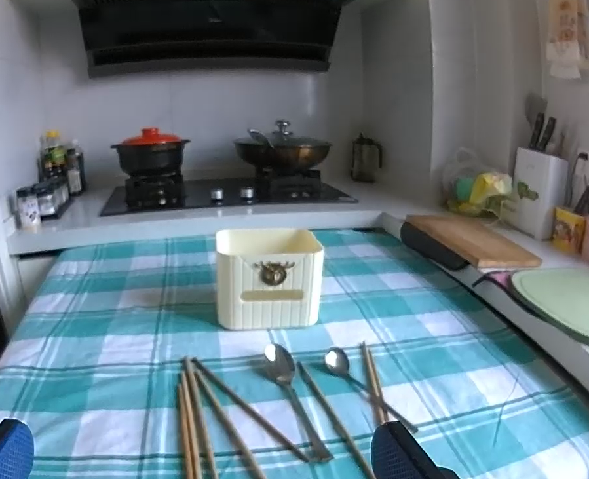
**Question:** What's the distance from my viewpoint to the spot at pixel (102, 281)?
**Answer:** About 756 millimeters.

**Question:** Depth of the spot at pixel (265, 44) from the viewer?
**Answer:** About 1354 millimeters.

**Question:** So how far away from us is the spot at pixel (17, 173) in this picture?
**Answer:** About 965 millimeters.

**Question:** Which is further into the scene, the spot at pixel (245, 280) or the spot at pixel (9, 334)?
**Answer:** The spot at pixel (9, 334).

